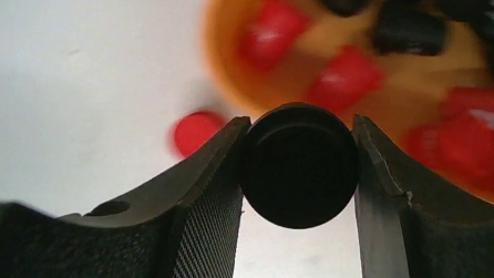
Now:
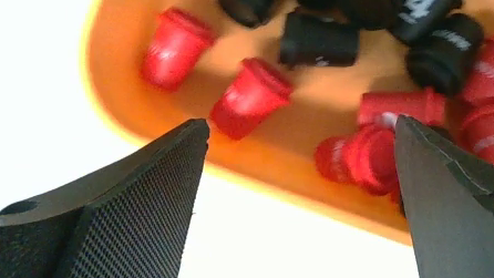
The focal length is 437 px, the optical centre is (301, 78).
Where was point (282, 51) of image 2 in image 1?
[376, 38]
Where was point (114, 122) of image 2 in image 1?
[229, 92]
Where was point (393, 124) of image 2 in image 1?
[481, 117]
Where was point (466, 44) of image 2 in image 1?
out of view
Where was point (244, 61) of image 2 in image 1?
[338, 46]
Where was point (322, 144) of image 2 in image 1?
[411, 131]
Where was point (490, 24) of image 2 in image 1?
out of view
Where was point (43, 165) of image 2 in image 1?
[137, 134]
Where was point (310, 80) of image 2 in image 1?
[394, 70]
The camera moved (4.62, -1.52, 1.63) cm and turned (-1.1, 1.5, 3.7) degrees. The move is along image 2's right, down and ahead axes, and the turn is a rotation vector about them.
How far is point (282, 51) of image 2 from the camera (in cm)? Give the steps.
In image 1: (376, 38)
Lens distortion: small
Without the rotation = (376, 38) rotated by (1.1, -1.5, -3.7) degrees = (361, 25)
Parallax in x = 361 - 282 = 79 px
Pixels from centre = 361 - 301 = 60 px
Depth = (focal length * move right - pixels from centre * move ahead) / parallax = (437 * 4.62 - 60 * 1.63) / 79 = (2018.94 - 97.8) / 79 = 1921.14 / 79 = 24.3 cm
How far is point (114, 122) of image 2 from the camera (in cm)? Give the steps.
In image 1: (229, 92)
Lens distortion: small
Without the rotation = (229, 92) rotated by (1.1, -1.5, -3.7) degrees = (218, 89)
Parallax in x = 218 - 114 = 104 px
Pixels from centre = 218 - 301 = -83 px
Depth = (focal length * move right - pixels from centre * move ahead) / parallax = (437 * 4.62 - (-83) * 1.63) / 104 = (2018.94 - (-135.29)) / 104 = 2154.23 / 104 = 20.7 cm
